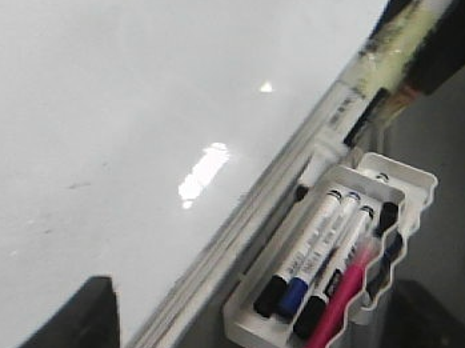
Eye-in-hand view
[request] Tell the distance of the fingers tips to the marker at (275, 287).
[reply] About 415 millimetres.
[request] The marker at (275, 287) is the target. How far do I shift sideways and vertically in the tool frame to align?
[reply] 24 millimetres to the right, 222 millimetres down.
